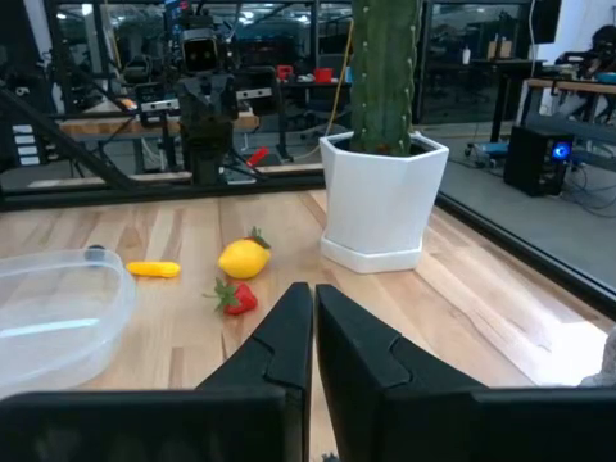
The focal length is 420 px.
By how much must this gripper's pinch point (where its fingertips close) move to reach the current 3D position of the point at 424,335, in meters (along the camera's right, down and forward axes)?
(0.100, 0.076, 0.273)

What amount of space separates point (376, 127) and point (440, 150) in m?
0.072

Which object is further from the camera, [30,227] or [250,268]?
[30,227]

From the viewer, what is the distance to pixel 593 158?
3.284 metres

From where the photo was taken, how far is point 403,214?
1.519ft

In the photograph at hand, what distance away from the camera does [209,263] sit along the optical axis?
50.8cm

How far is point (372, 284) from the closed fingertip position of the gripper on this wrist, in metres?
0.365

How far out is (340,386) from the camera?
0.086m

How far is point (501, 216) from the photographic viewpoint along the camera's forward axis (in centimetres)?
295.6

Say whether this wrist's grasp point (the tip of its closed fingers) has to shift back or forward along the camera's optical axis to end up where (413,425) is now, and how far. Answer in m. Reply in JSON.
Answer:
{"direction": "back", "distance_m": 0.055}

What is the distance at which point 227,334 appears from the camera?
0.379m

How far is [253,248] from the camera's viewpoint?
18.32 inches

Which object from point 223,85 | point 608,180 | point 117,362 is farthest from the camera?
point 608,180

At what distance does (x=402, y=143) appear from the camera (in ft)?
1.555

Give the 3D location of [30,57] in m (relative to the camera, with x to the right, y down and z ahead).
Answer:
(-1.280, -0.802, 1.836)

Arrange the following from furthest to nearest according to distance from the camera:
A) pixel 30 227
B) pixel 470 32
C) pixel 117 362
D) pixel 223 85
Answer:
pixel 470 32 > pixel 30 227 > pixel 223 85 > pixel 117 362

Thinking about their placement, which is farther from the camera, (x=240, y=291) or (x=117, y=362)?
(x=240, y=291)

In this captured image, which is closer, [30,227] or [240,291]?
[240,291]

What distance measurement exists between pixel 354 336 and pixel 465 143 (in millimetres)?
5158

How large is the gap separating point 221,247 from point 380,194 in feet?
0.738

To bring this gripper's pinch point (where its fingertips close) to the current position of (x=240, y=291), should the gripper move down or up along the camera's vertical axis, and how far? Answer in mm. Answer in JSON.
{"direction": "down", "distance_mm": 40}

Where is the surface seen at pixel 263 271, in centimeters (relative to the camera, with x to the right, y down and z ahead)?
(-5.2, 4.7, 48.8)

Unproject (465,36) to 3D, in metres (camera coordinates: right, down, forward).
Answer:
(1.694, -2.102, 4.597)

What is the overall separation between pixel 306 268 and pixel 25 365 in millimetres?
292

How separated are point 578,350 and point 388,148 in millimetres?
263

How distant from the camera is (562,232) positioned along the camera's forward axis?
270.9cm

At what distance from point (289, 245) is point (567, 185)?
3.575 meters
